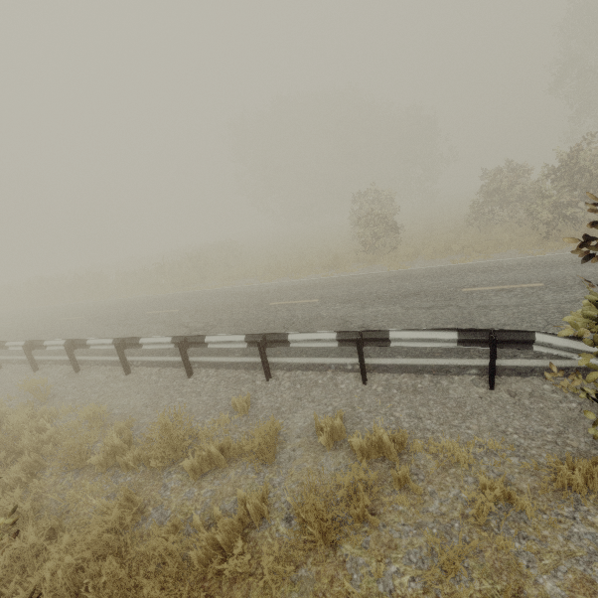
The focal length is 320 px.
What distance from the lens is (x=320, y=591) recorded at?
282cm

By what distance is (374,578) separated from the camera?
280 cm

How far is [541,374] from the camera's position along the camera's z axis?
4.82 m

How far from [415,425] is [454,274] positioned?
7.00 meters

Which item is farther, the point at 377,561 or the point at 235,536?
the point at 235,536

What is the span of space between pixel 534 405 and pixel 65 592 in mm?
5807

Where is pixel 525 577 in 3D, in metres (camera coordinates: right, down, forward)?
(1.84, 2.25, 2.58)

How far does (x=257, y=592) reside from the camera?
294 centimetres

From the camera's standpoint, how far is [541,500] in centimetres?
312

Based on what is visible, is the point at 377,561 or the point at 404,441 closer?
the point at 377,561

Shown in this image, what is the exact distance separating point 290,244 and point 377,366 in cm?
2294

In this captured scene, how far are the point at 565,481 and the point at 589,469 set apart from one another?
252 millimetres

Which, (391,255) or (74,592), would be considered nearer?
(74,592)

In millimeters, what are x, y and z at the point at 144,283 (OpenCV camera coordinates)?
(-11260, -1150, 23225)

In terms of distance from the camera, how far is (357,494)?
11.0 ft

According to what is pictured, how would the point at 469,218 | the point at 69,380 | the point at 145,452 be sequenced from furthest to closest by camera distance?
the point at 469,218 → the point at 69,380 → the point at 145,452

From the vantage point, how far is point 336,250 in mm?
19439

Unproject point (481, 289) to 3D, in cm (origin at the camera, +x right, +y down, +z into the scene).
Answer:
(471, -25, 820)

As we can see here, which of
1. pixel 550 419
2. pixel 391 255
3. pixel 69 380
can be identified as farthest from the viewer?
pixel 391 255

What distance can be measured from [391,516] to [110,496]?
145 inches

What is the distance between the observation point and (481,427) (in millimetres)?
4153

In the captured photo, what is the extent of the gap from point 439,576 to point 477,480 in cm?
112
